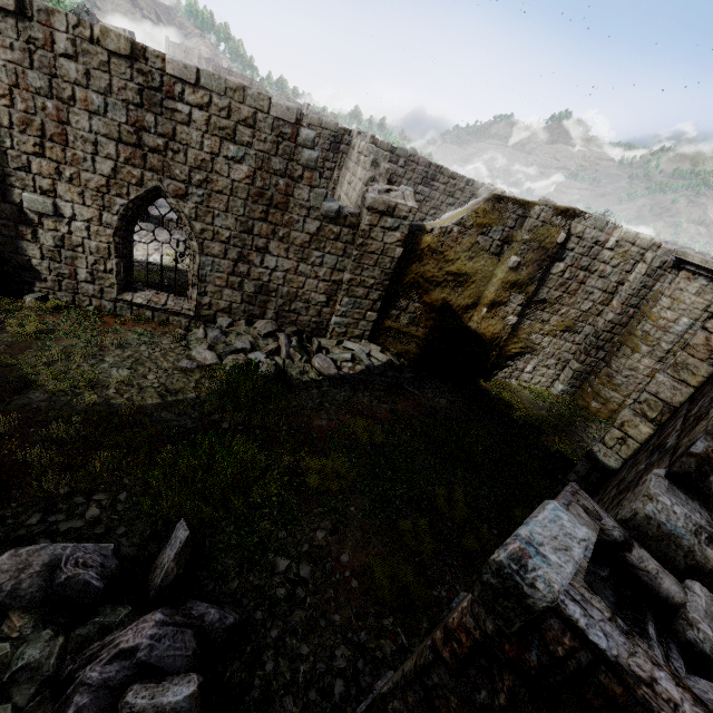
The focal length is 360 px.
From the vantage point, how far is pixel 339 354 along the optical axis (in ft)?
36.5

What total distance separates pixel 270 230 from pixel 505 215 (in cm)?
674

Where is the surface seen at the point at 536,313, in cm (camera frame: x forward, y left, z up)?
(1255, -634, 151)

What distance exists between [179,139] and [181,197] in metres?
1.29

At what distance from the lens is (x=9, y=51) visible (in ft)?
23.5

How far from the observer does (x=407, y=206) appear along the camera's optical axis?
948 centimetres

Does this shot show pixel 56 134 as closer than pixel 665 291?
Yes

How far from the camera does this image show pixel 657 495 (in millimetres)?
2275

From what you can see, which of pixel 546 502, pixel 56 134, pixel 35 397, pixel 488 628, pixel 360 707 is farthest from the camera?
pixel 56 134

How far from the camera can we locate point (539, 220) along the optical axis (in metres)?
10.4

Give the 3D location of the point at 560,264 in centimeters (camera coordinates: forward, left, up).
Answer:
(1158, -664, 298)

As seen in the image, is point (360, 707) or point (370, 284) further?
point (370, 284)

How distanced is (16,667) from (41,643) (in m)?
0.23

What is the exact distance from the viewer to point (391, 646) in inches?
191

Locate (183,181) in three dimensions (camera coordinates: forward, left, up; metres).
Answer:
(8.84, 4.29, 4.35)

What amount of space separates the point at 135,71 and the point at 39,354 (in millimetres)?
6446

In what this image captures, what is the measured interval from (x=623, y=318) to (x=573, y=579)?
14.7m

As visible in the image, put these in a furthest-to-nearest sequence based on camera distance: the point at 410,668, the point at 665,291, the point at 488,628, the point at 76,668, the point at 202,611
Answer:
the point at 665,291
the point at 202,611
the point at 76,668
the point at 410,668
the point at 488,628

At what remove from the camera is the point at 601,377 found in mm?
13477

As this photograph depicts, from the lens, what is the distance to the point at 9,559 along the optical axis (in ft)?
13.3

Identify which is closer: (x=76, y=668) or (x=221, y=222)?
(x=76, y=668)

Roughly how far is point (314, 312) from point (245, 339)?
7.84ft

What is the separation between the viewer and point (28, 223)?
8789 millimetres
